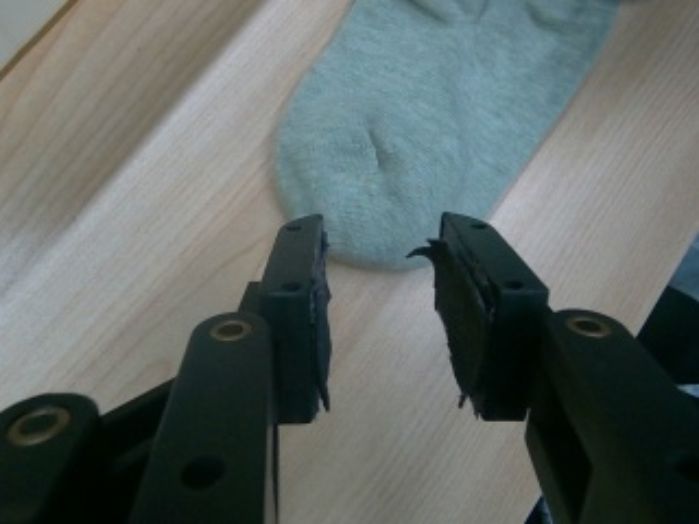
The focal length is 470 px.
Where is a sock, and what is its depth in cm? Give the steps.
Location: (440, 81)
Opposite edges: (336, 34), (526, 163)
Size in the image = √((526 - 336)² + (163 - 34)²) = 230 px
Physical size ≈ 7.7 cm
Depth = focal length · physical size / size in the image = 470 · 7.7 / 230 = 15.7 cm
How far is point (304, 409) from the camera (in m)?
0.083
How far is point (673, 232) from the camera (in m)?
0.178
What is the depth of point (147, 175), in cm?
14.4
